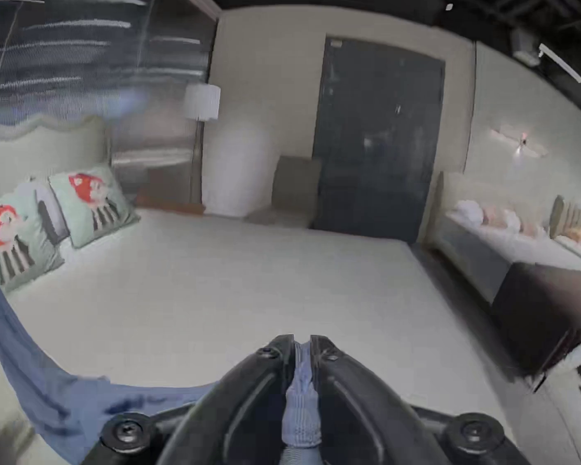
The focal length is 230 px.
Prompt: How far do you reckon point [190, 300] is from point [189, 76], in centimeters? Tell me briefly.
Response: distance from point [190, 300] to point [189, 76] is roughly 256.1 centimeters

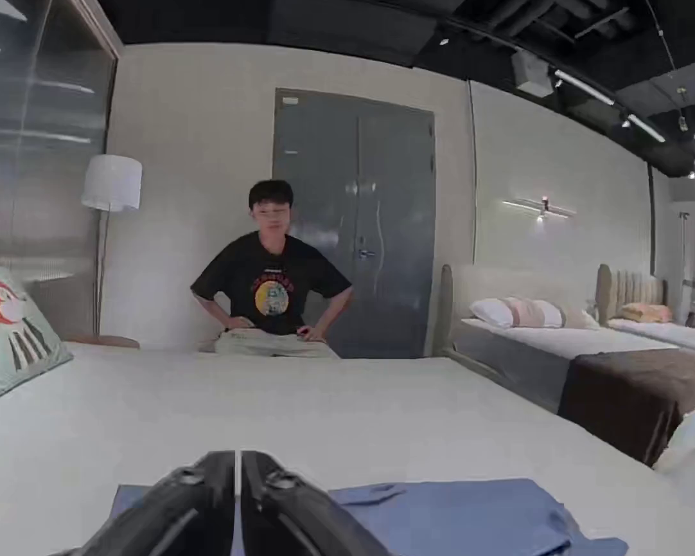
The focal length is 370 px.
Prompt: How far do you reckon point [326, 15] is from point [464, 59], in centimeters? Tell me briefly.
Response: distance from point [326, 15] to point [464, 59] is roughly 167.1 centimeters

